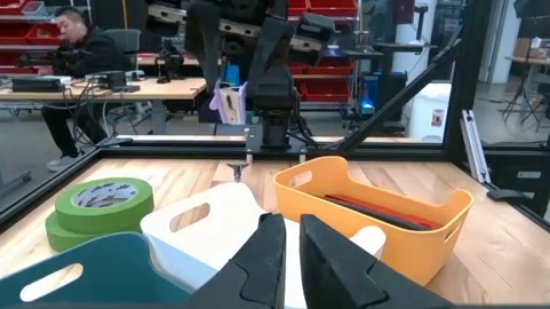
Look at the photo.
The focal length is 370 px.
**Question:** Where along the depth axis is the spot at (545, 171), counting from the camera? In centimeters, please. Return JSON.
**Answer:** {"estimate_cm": 77.2}

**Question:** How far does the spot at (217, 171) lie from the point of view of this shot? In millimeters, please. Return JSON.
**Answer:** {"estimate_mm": 698}

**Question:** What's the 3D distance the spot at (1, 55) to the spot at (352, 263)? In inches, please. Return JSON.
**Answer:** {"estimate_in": 193.5}

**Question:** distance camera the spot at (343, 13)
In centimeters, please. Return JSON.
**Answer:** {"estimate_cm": 374.6}

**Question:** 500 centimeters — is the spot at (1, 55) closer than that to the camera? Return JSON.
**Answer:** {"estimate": true}

